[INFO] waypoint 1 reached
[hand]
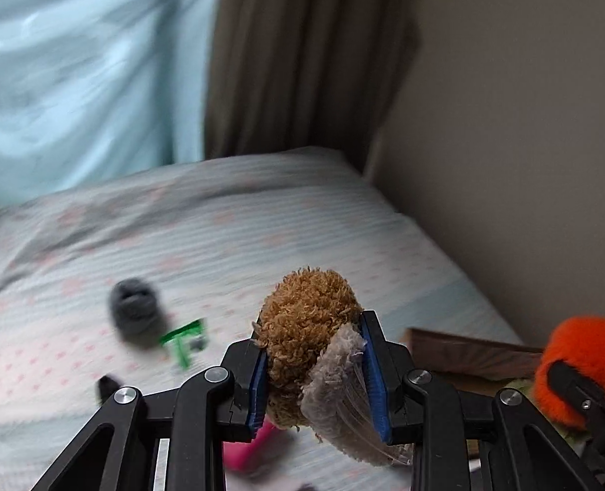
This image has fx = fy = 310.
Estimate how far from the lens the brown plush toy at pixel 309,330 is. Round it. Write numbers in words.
ten centimetres
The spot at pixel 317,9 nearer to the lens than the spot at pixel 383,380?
no
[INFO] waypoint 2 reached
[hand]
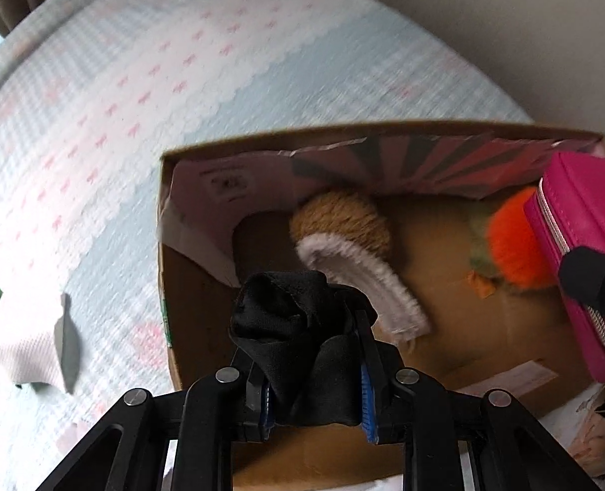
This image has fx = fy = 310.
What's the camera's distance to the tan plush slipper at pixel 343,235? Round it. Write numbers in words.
twenty-one centimetres
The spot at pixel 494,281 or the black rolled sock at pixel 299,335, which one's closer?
the black rolled sock at pixel 299,335
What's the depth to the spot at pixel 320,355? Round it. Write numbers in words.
nine centimetres
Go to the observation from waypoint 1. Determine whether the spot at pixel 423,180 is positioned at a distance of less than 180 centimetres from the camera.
yes
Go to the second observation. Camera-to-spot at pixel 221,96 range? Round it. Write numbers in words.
twenty-eight centimetres
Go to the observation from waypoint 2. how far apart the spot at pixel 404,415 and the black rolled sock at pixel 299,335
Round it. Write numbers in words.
four centimetres
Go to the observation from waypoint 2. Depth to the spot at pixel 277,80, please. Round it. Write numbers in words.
twenty-nine centimetres
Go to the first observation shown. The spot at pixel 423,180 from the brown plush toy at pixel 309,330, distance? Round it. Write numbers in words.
eighty-two centimetres
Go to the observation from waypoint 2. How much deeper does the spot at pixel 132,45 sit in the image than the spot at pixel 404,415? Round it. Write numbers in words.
twenty-three centimetres
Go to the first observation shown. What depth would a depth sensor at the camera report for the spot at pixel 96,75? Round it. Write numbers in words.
sixty-three centimetres
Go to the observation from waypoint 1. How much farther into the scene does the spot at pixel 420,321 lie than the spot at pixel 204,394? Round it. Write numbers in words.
forty-nine centimetres
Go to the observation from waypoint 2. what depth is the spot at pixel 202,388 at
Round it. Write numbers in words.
seven centimetres
